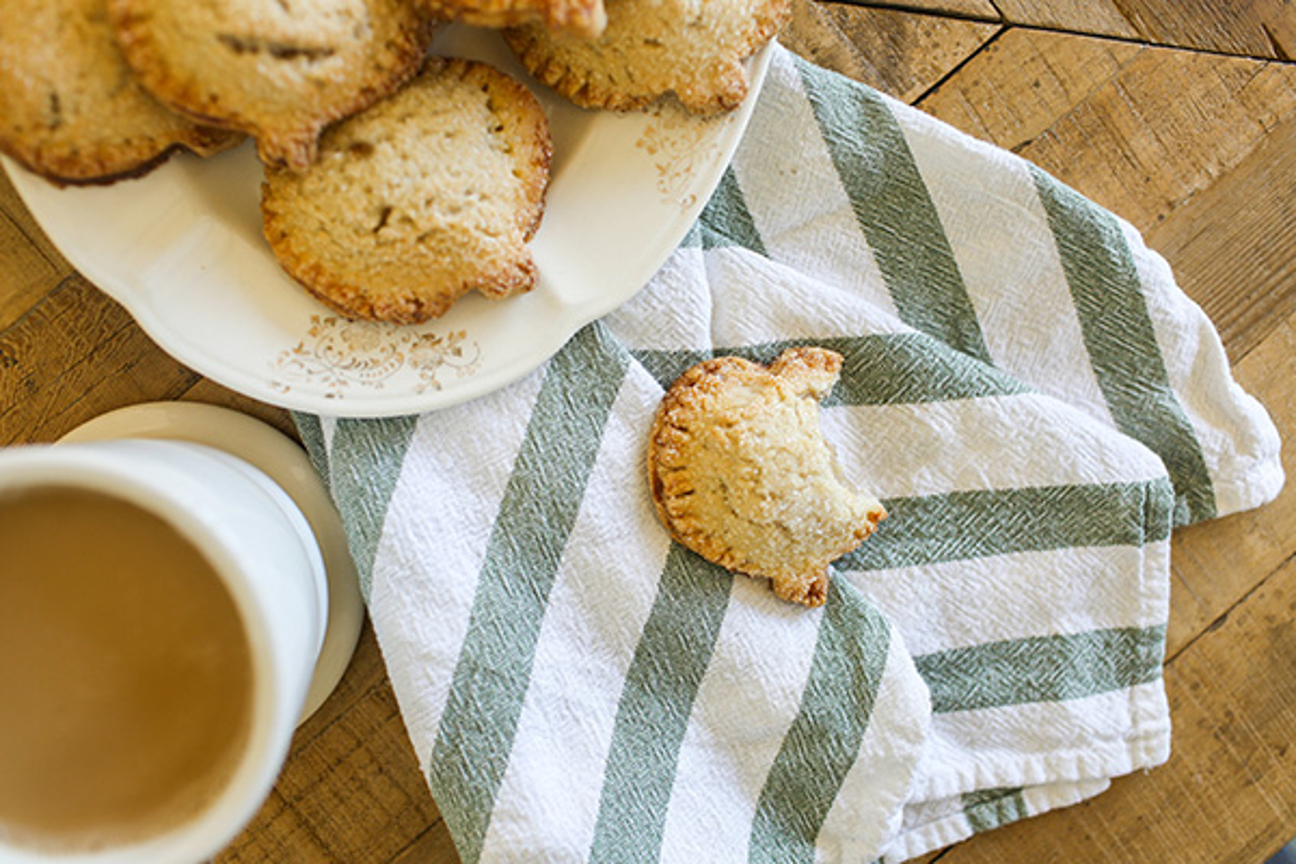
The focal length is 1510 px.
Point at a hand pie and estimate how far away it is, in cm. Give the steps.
Pixel: (757, 471)
Edge pixels: (705, 361), (821, 603)
Span in the image = √((821 - 705)² + (603 - 361)²) = 268 px
Actual span ≈ 8.7 cm
Distance from the camera = focal length · actual span / span in the image = 1510 · 8.7 / 268 = 49.0 cm
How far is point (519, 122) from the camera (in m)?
0.463
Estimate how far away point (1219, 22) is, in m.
0.548
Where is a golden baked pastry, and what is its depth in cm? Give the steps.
Pixel: (417, 197)
Edge pixels: (292, 275), (545, 119)
Span in the image = √((545 - 292)² + (275 - 119)²) = 297 px
Actual span ≈ 8.8 cm
Distance from the camera = focal length · actual span / span in the image = 1510 · 8.8 / 297 = 44.7 cm
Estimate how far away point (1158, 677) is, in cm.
53.9
